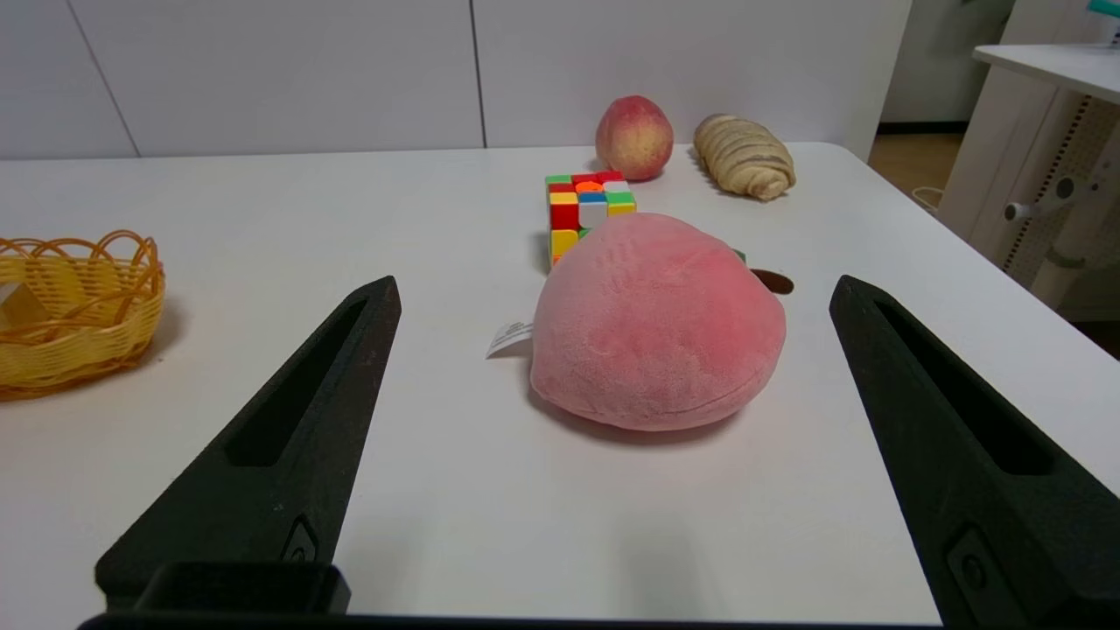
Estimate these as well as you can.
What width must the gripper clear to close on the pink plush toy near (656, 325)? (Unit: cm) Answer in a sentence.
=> For the pink plush toy near (656, 325), the width is 11.3 centimetres.
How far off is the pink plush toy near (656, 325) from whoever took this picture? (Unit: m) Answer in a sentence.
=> The depth of the pink plush toy near (656, 325) is 0.235 metres.
